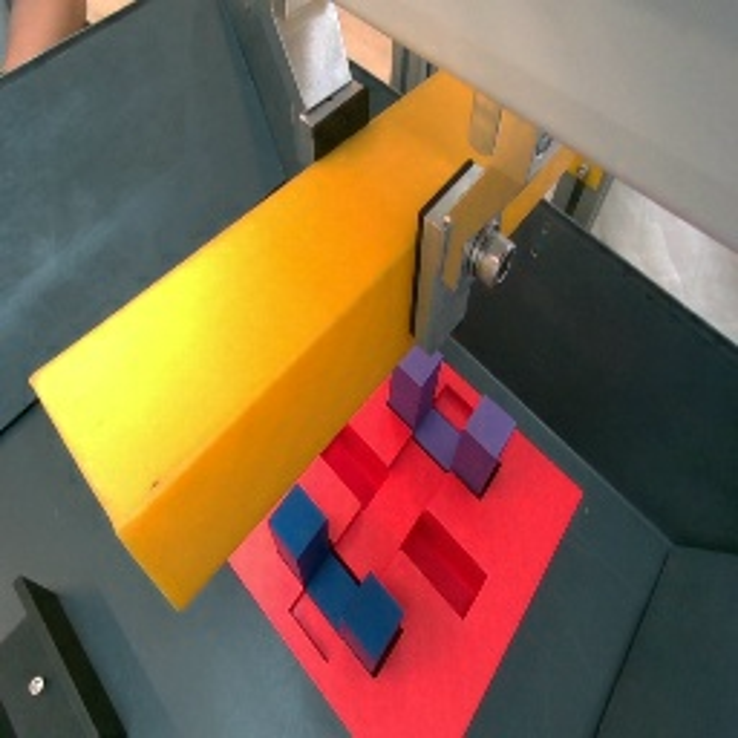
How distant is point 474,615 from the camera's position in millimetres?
339

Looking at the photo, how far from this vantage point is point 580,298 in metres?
0.379

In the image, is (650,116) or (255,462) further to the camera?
(255,462)

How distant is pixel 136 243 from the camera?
1.656 ft

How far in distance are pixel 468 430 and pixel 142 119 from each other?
443 millimetres

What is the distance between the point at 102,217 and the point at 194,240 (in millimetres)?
98

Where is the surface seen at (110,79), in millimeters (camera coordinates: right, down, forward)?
(-275, -239, 490)

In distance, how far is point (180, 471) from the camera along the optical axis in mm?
91

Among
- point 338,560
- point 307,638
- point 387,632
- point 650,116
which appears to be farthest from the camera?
point 338,560

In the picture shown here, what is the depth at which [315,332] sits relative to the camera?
0.356 ft

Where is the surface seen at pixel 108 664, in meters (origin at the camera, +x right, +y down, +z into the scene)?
(-0.210, 0.185, 0.371)

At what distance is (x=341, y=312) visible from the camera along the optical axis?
11.2 cm

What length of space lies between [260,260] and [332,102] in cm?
5.1

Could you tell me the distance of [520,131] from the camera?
0.357ft

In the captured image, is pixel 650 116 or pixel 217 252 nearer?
pixel 650 116

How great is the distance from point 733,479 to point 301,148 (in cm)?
39.1

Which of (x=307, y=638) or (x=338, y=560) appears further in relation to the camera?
(x=338, y=560)

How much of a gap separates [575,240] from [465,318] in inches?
5.47

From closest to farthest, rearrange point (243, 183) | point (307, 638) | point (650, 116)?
point (650, 116)
point (307, 638)
point (243, 183)

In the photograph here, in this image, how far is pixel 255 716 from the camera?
35.7 centimetres

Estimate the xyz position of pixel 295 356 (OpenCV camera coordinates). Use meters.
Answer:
(-0.015, -0.002, 0.105)

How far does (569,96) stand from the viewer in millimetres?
62

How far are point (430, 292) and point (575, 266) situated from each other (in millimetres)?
294
